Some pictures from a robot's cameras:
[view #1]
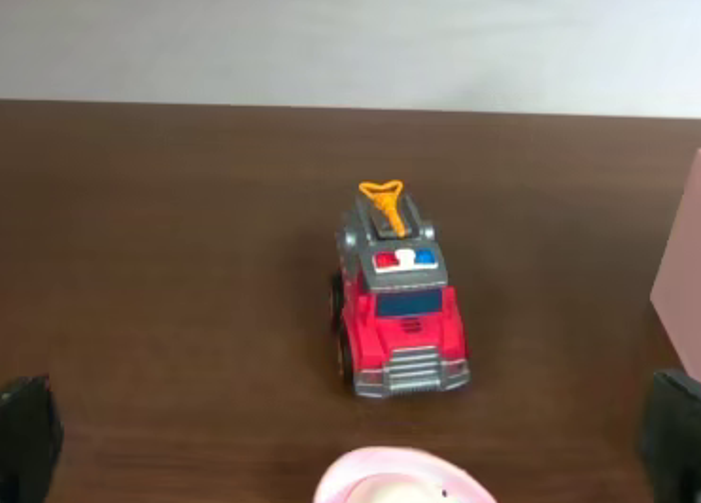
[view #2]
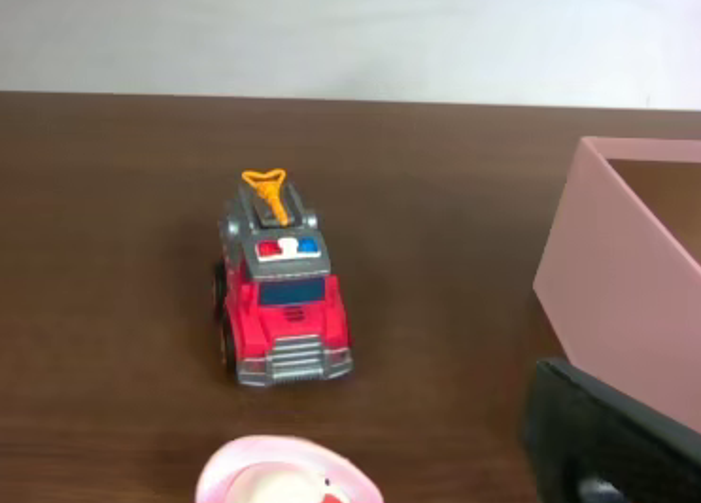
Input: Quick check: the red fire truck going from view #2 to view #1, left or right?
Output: right
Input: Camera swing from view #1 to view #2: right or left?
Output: right
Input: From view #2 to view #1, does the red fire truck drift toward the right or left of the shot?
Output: right
